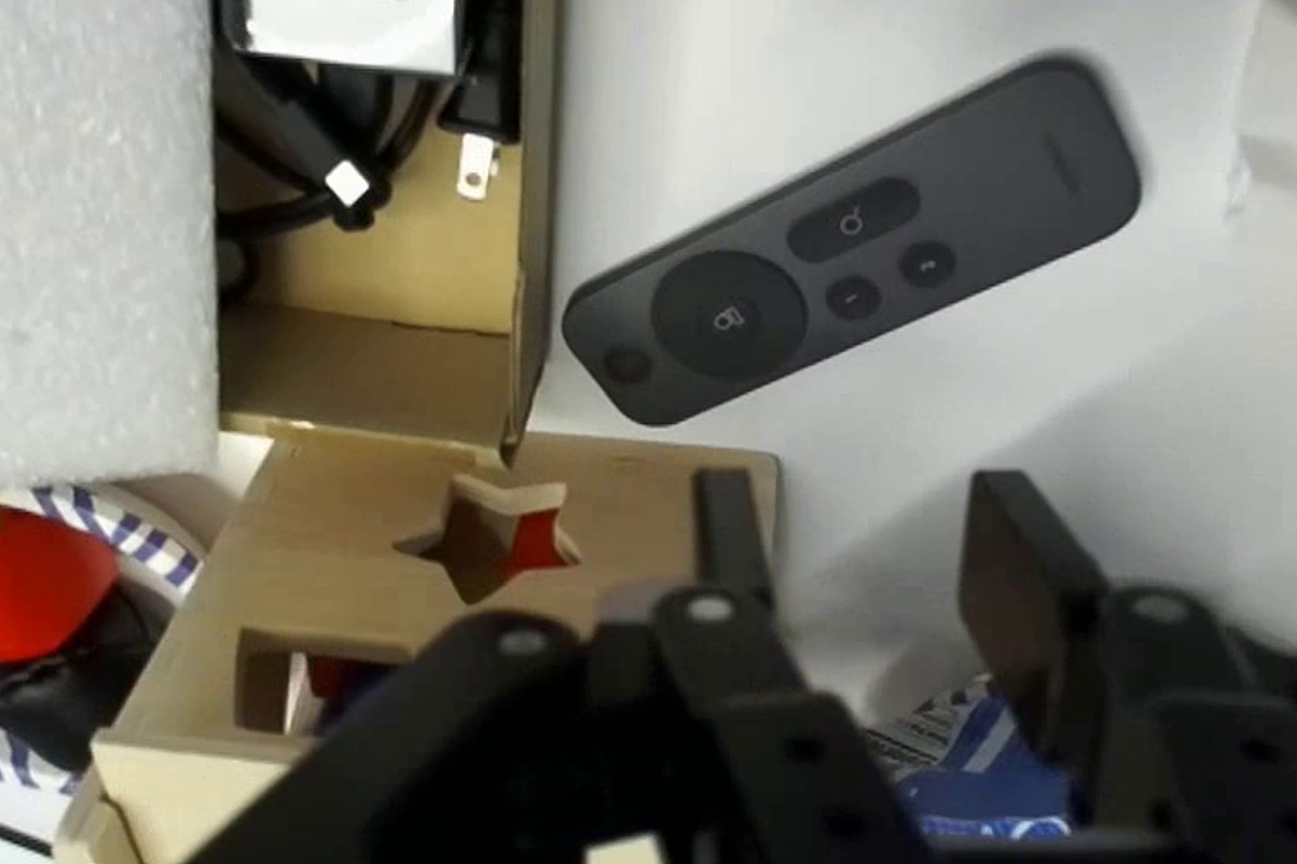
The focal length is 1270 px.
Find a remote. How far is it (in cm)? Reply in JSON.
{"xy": [852, 238], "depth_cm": 30.2}
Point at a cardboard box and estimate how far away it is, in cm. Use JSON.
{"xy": [369, 369], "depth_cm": 32.3}
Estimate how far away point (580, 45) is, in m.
0.289
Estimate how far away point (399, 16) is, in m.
0.244
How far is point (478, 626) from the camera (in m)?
0.121
